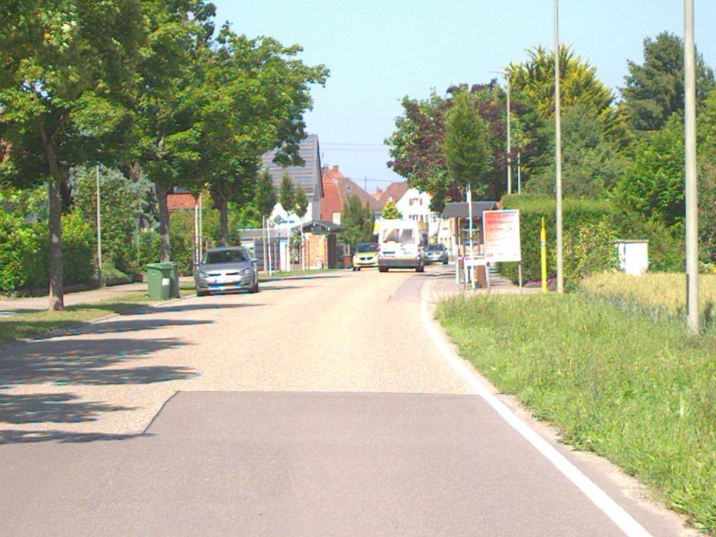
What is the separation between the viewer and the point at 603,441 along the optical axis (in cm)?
1781

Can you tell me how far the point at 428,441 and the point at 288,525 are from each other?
558cm

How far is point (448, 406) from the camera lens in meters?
22.8

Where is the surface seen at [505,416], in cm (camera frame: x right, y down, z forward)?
(125, 124, 2144)

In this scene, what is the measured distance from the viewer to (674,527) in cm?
1325

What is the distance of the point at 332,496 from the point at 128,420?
645 cm

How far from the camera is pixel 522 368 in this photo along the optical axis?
27398 mm

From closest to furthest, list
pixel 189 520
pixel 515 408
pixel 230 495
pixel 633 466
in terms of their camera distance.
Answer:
pixel 189 520 < pixel 230 495 < pixel 633 466 < pixel 515 408

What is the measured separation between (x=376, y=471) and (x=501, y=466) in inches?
34.6

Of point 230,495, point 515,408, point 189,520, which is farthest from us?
point 515,408

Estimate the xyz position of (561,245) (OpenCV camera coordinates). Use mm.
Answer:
(5017, -564, 62675)

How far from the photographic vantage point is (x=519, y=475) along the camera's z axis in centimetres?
1610

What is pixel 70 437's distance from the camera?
19462 mm

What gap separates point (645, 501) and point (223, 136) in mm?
64596

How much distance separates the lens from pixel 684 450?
15.9 m

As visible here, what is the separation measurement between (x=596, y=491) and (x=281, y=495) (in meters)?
1.86

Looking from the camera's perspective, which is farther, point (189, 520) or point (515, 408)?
point (515, 408)

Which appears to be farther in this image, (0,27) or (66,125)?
(66,125)

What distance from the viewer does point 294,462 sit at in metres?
17.0

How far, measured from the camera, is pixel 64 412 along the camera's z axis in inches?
874

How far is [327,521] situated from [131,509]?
3.95ft

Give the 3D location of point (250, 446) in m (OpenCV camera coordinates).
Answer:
(-0.77, 1.27, 18.28)

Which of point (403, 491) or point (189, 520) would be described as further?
point (403, 491)
